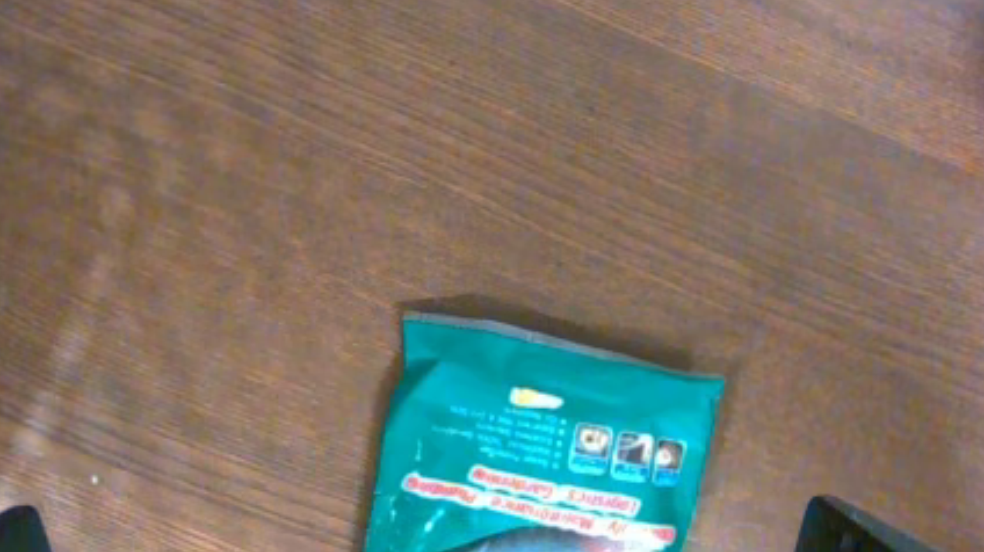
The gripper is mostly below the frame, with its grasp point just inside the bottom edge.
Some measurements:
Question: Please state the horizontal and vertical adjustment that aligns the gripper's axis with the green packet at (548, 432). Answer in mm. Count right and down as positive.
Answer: +50, +123

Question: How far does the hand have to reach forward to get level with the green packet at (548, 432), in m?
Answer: 0.183

